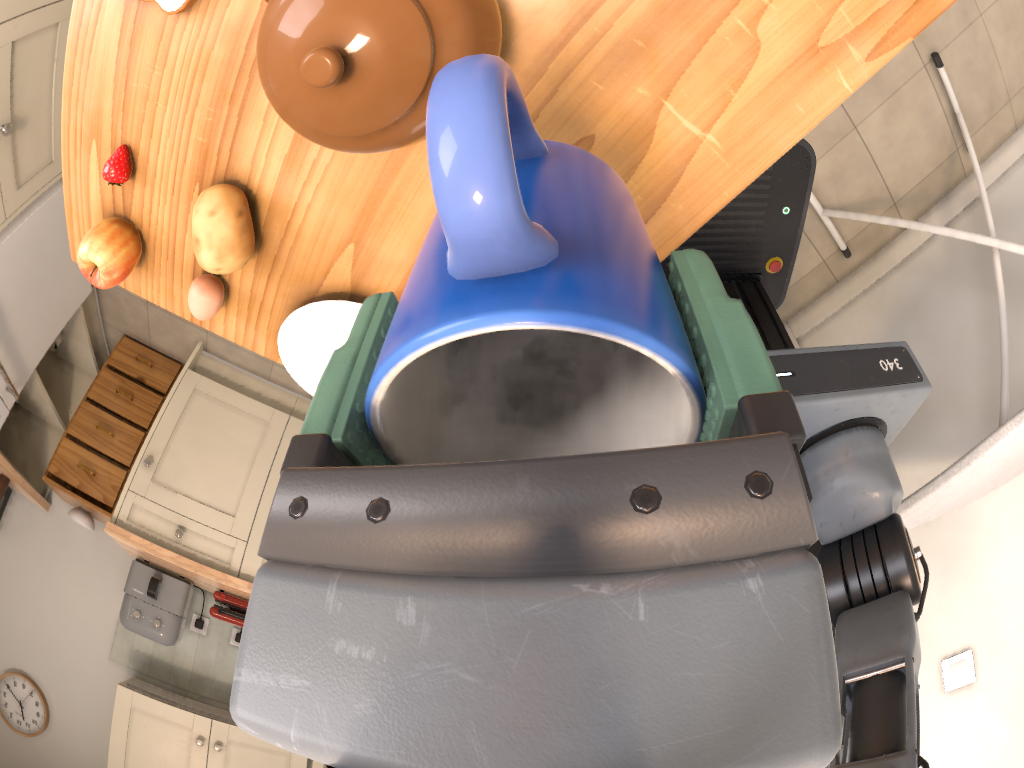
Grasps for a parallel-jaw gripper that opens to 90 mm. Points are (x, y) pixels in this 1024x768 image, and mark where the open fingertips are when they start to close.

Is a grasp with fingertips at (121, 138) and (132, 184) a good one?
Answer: Yes

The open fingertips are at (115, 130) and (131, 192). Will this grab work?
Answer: Yes

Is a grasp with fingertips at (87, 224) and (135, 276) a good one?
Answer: Yes

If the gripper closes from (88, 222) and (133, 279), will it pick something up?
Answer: Yes

